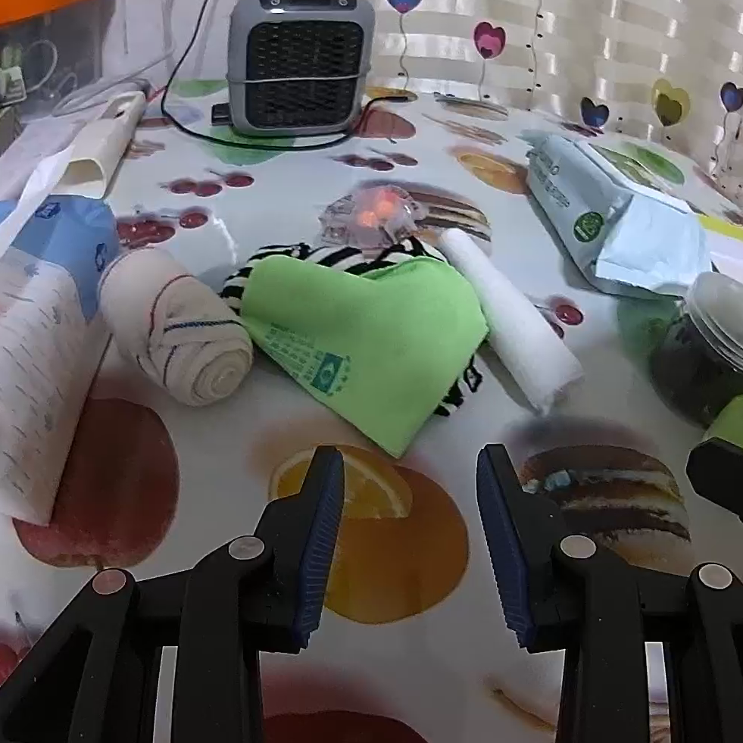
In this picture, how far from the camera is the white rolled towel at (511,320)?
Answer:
208 millimeters
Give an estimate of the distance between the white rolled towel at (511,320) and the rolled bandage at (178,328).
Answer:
142 millimeters
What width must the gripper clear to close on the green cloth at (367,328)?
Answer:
93 millimeters
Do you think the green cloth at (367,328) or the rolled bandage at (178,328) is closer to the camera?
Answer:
the rolled bandage
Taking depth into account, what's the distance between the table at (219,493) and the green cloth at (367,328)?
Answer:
94 millimeters
